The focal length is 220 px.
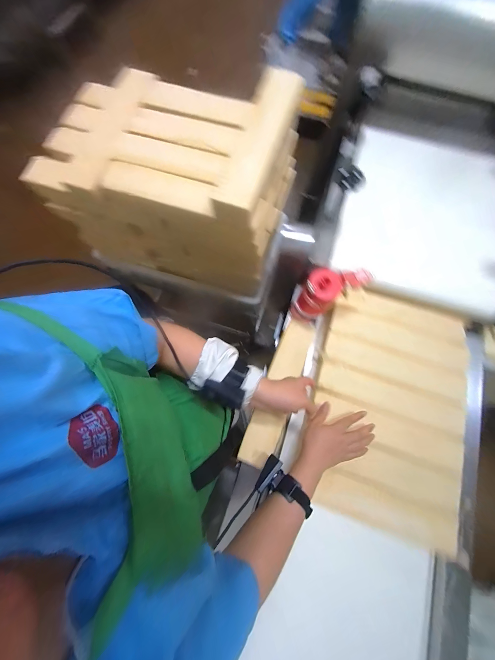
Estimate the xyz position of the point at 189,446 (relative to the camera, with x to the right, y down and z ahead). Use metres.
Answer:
(-0.093, 0.187, 0.359)

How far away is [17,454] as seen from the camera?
0.156 m

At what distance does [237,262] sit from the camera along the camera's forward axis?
0.622 meters

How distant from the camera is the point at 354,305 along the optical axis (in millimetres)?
599

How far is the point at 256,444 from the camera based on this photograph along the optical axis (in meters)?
0.512

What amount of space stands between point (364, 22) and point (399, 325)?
0.722 m

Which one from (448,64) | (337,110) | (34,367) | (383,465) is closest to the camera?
(34,367)

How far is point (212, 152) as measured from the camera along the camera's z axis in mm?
495

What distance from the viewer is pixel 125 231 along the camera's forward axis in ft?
2.075

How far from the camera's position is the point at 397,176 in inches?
26.51

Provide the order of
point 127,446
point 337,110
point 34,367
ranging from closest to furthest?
point 34,367 → point 127,446 → point 337,110

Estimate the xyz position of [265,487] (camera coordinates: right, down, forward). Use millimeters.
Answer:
(35, 304, 431)

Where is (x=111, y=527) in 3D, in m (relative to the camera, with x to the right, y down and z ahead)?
(-0.118, 0.171, 0.193)

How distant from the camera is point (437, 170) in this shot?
636 millimetres

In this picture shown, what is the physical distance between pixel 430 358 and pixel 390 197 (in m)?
0.492

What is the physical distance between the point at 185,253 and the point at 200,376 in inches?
17.00

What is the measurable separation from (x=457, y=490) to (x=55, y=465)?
70.4 cm

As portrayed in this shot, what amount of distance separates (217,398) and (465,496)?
0.662m

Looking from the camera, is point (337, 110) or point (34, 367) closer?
point (34, 367)

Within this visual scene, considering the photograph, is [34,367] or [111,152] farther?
[111,152]

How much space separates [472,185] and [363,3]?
502mm

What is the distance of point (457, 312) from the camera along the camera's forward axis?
56.8cm

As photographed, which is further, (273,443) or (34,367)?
(273,443)
